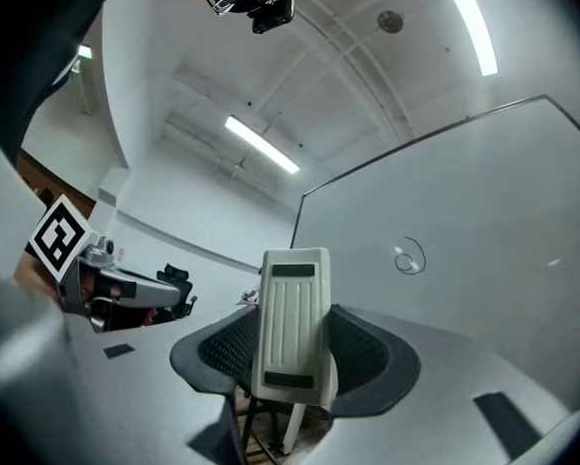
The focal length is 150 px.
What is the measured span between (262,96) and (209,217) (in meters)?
2.232

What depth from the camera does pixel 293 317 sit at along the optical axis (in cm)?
9.3

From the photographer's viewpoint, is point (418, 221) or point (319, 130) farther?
point (319, 130)

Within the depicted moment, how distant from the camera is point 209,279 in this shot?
2612mm

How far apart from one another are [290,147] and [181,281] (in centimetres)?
271.9

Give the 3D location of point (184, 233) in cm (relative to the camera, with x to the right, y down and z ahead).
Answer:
(-187.9, 1.5, 242.8)

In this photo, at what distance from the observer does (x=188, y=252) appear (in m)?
2.461

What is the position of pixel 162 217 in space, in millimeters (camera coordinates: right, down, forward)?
(-2222, -241, 2222)

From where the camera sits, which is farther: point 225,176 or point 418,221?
point 225,176

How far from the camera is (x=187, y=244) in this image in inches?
97.13

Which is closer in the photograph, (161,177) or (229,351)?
(229,351)

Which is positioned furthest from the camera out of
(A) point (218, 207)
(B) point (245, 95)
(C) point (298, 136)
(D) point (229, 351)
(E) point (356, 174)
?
(A) point (218, 207)

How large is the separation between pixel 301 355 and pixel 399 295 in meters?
0.360

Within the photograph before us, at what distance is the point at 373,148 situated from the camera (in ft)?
6.829

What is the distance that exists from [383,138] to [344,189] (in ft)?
6.963

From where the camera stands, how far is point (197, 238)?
2554mm

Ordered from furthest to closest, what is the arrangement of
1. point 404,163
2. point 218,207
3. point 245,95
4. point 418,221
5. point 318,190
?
point 218,207 → point 245,95 → point 318,190 → point 404,163 → point 418,221

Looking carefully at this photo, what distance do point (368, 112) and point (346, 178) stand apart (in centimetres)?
179.1

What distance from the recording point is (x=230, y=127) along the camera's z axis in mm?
1638

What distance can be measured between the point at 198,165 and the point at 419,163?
3.373m

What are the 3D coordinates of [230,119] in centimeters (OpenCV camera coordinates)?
(-74.7, -138.1, 155.0)

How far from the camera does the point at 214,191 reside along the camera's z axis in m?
2.803

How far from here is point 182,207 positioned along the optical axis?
7.986 ft
